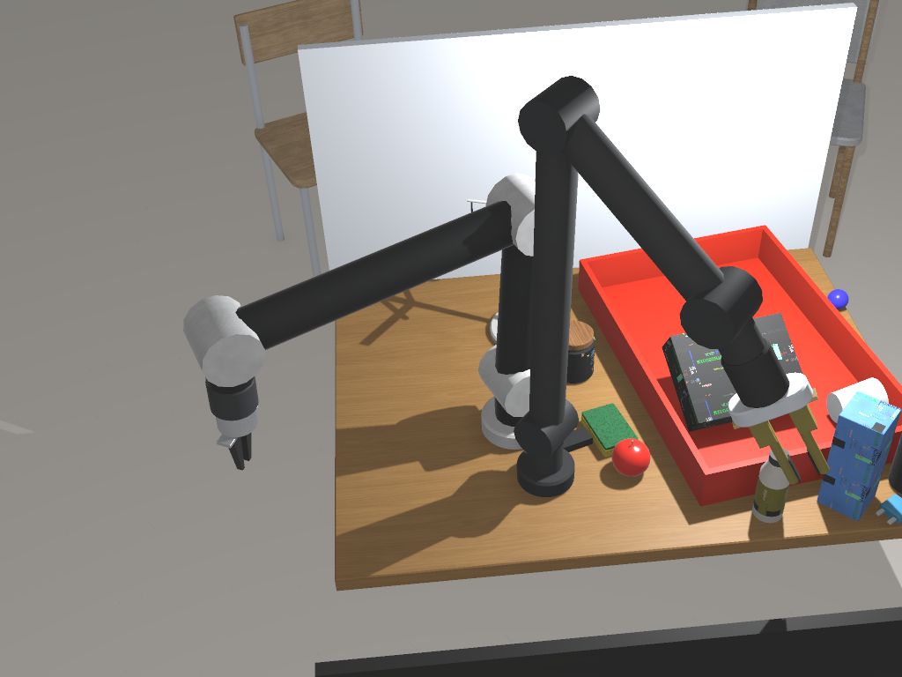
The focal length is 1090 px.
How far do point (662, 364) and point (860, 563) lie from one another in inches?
42.97

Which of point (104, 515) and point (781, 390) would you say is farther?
point (104, 515)

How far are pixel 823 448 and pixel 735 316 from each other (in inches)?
21.76

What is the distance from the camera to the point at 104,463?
3.125m

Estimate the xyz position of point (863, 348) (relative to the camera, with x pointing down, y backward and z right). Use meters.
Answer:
(0.018, -1.923, 0.729)

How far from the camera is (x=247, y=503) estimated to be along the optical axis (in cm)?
298.3

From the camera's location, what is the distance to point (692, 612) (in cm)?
265.2

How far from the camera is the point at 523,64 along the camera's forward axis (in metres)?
2.007

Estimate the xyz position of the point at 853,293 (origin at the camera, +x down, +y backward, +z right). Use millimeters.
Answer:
(-146, -3564, 1316)

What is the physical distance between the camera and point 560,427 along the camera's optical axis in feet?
5.626

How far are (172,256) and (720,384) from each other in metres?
2.535

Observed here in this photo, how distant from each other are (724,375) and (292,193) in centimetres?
263.4

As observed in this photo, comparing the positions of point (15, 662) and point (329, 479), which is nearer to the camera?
point (15, 662)

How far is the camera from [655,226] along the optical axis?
133.1 centimetres

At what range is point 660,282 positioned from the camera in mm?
2211

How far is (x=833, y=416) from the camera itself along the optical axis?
6.138 ft

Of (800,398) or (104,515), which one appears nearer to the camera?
(800,398)
